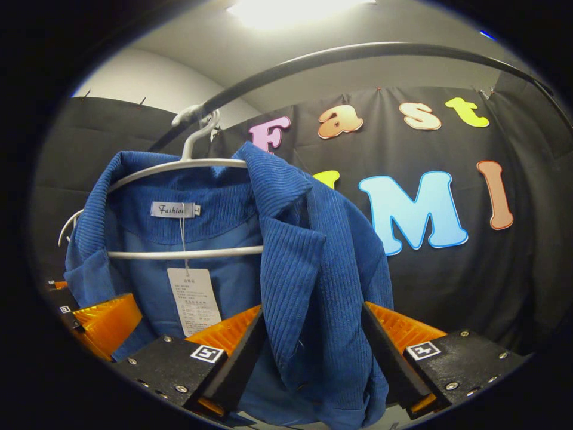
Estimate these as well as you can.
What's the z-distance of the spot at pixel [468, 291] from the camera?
approximately 372 mm
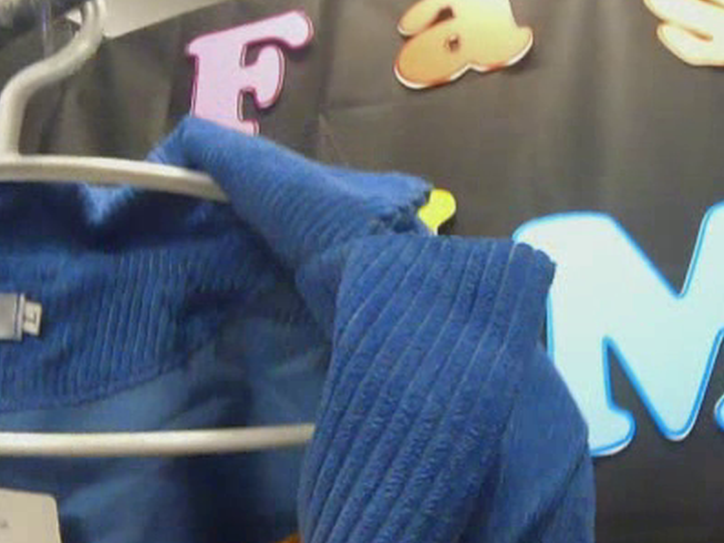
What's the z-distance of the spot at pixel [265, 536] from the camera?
approximately 182 mm
